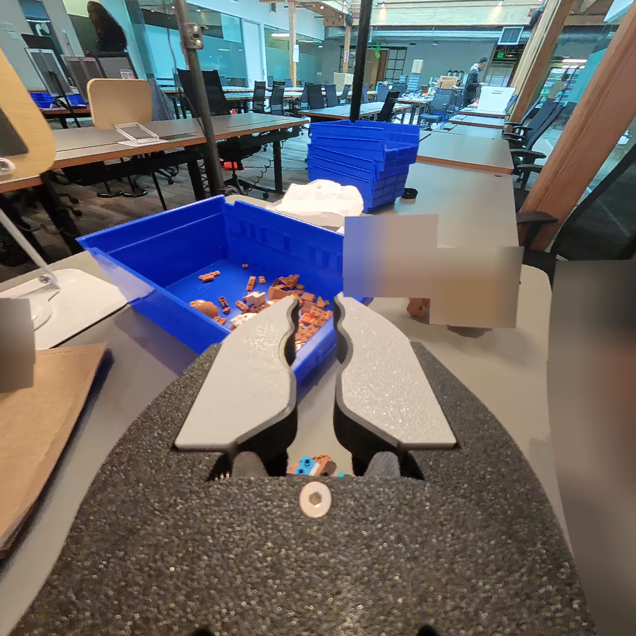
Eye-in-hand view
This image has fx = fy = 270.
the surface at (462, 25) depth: 4.94 m
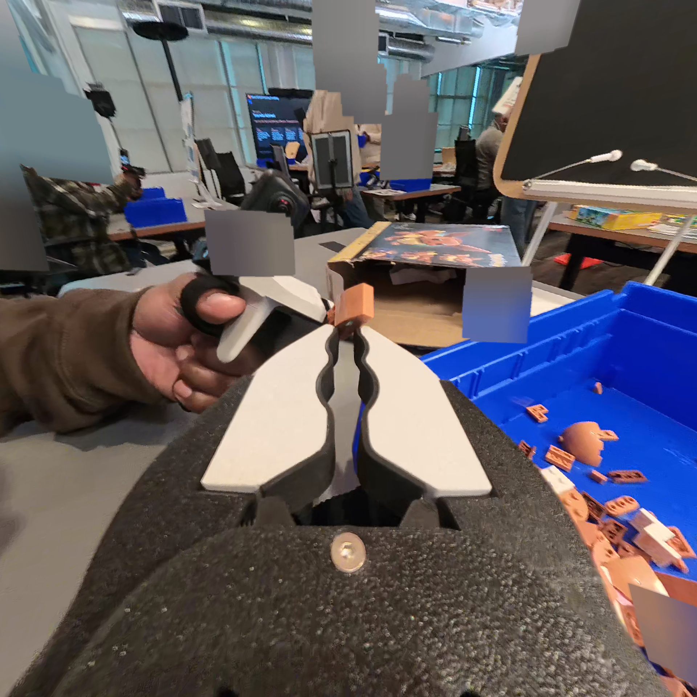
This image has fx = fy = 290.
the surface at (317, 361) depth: 0.10 m
